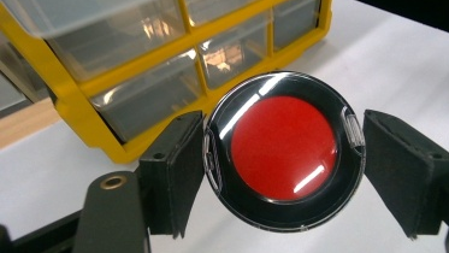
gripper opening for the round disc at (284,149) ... 4.7 centimetres.
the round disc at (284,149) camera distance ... 8.3 centimetres.
